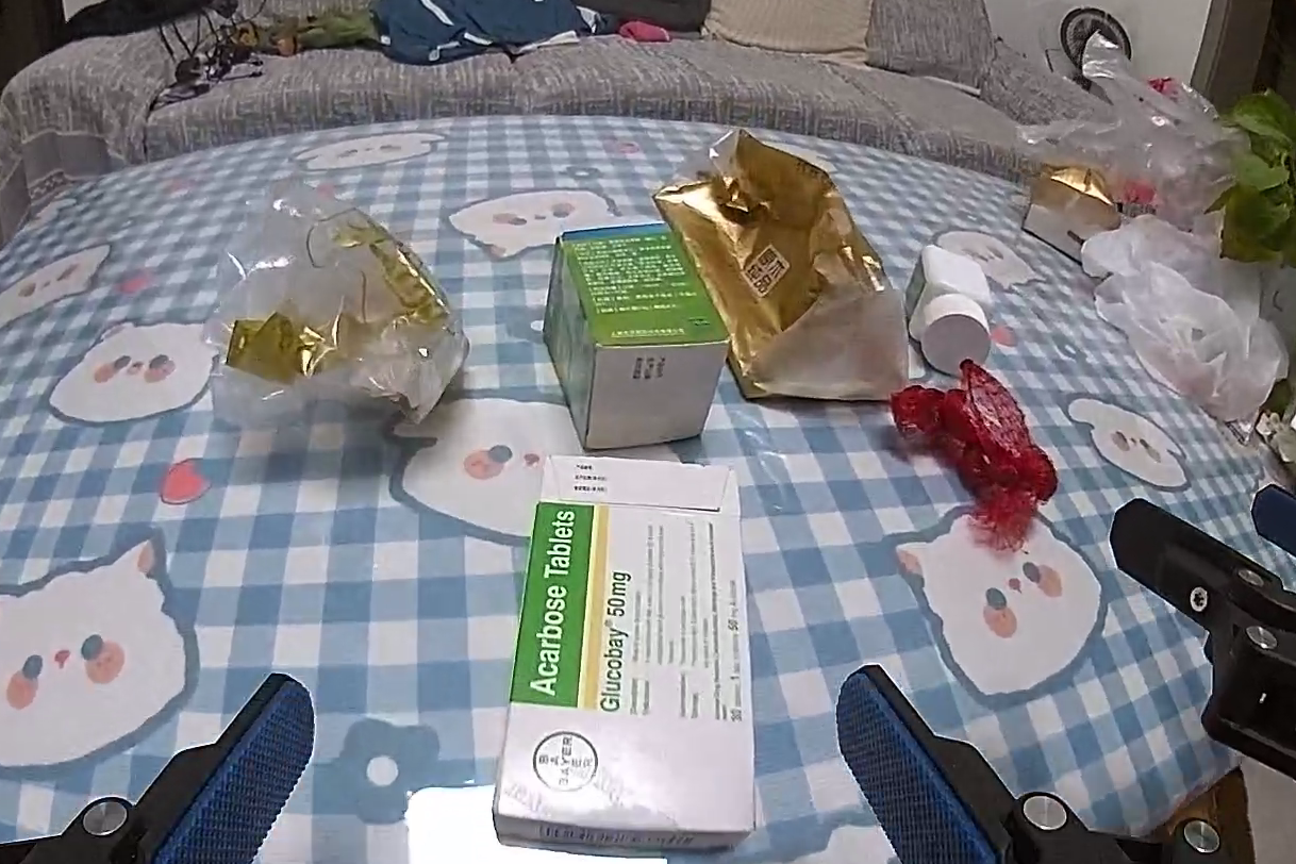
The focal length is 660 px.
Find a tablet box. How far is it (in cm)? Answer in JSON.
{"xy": [632, 655], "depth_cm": 16.2}
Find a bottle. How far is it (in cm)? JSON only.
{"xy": [949, 305], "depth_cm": 26.9}
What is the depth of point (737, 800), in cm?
13.9
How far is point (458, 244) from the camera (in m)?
0.338
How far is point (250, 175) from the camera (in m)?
0.419
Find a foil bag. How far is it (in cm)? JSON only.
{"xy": [791, 284], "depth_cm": 27.5}
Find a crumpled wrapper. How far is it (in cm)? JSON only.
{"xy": [334, 327], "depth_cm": 18.8}
